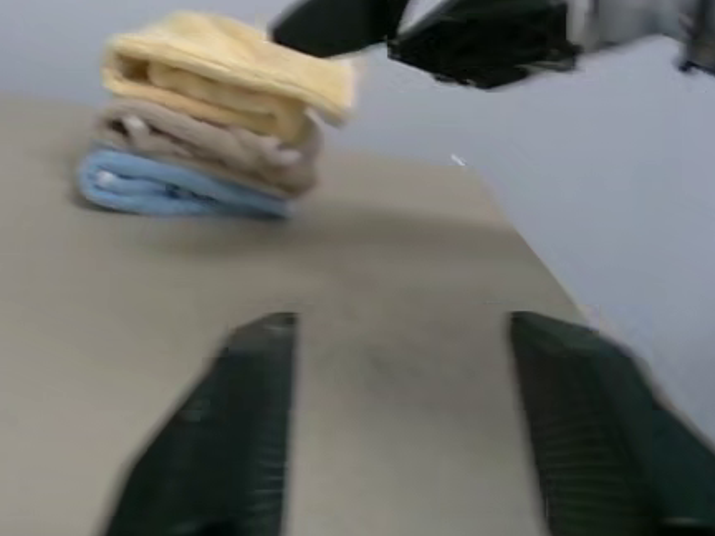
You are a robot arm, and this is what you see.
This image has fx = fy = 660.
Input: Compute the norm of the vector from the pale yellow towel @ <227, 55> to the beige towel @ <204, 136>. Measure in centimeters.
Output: around 5.8 centimetres
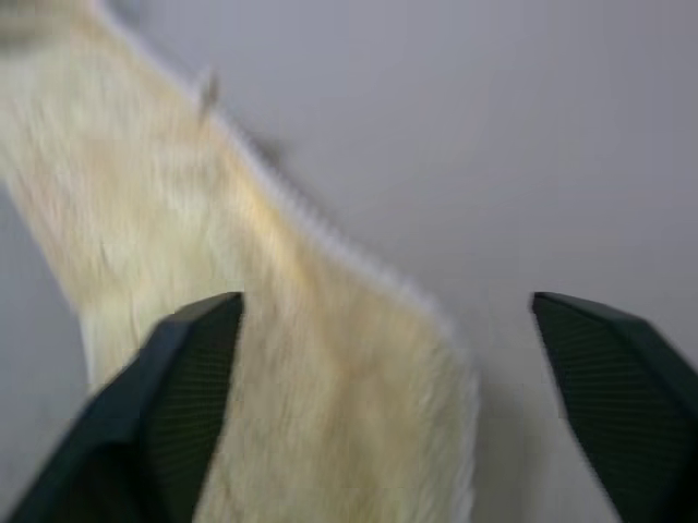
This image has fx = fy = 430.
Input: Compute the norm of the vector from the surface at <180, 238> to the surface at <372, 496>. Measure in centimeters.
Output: around 13.4 centimetres
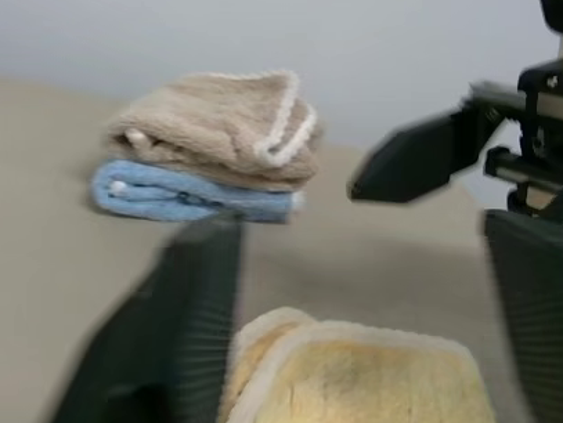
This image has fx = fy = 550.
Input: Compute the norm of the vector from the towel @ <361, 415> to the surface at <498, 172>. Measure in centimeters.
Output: around 11.1 centimetres
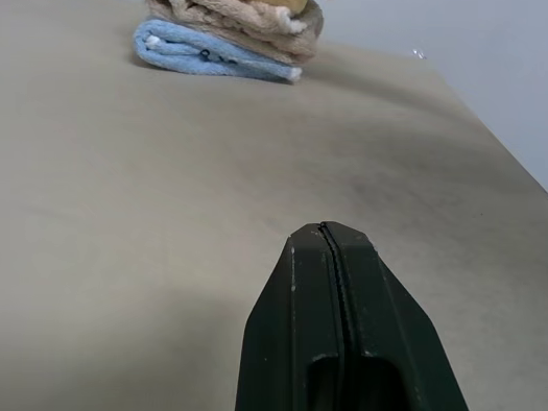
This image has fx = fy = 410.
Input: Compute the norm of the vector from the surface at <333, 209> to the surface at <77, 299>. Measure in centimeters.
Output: around 14.0 centimetres
